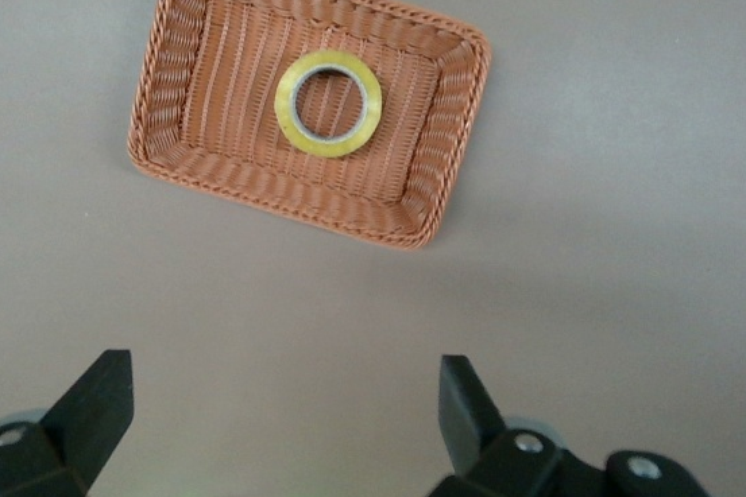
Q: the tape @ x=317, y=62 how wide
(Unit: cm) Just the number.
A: 11
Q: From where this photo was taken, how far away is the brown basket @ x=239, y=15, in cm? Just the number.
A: 59
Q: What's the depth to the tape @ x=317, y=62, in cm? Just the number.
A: 54
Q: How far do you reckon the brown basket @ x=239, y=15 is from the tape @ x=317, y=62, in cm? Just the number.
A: 12
